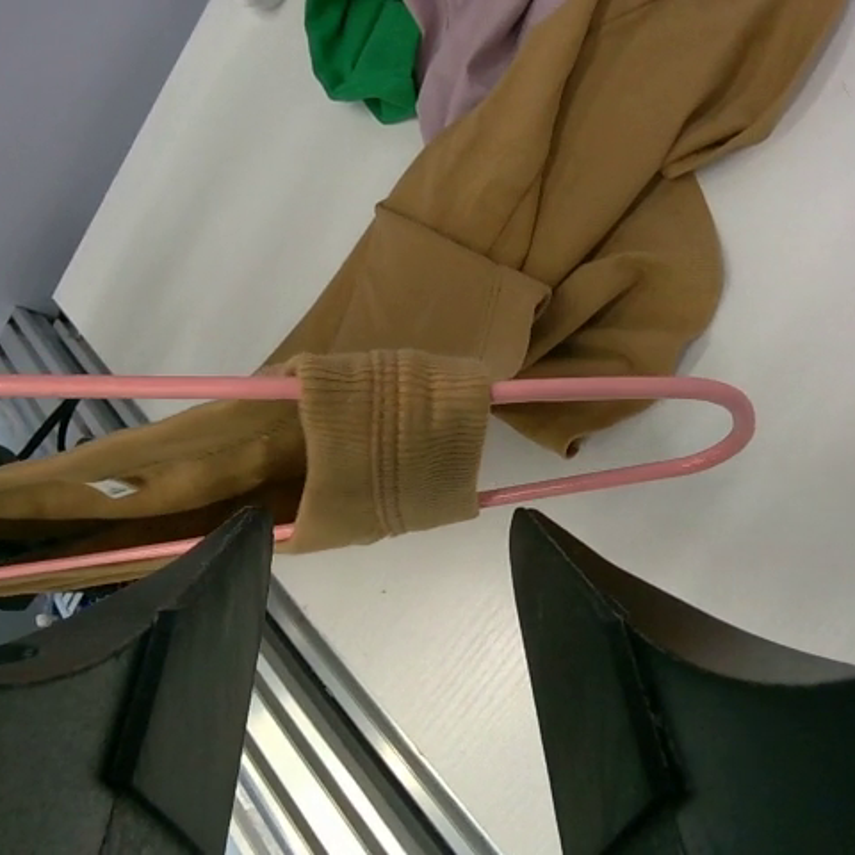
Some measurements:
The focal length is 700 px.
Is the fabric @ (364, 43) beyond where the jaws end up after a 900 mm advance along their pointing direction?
No.
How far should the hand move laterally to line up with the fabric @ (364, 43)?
Left: 17 mm.
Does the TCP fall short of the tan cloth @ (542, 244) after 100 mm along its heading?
Yes.
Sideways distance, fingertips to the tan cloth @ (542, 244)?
Right: 72 mm.
